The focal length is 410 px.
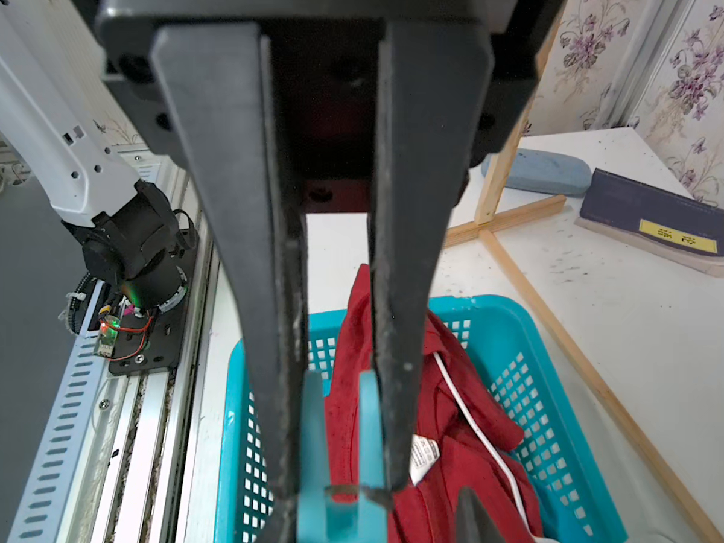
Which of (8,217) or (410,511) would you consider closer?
(410,511)

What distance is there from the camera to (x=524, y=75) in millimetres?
96

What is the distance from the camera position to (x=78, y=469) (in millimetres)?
388

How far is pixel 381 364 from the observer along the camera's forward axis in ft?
0.258

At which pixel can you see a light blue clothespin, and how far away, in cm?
(312, 516), 7.8 cm

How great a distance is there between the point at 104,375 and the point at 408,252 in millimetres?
479

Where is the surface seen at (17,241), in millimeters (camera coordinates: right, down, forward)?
(-466, -38, 565)

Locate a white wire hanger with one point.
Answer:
[491, 447]

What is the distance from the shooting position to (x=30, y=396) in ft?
1.422

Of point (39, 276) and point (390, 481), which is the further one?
point (39, 276)

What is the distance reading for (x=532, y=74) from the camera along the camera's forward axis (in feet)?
0.316

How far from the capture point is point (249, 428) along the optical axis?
1.040 ft

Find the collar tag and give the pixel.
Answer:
(424, 454)

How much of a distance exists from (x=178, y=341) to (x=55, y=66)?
0.263 metres

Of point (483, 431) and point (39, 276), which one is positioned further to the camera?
point (39, 276)

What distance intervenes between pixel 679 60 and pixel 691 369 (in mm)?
484

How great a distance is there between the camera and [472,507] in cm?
8.3

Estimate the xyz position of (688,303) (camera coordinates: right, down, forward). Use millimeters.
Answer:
(403, 38, 488)

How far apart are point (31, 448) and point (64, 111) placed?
0.979ft

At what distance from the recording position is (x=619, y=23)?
25.76 inches
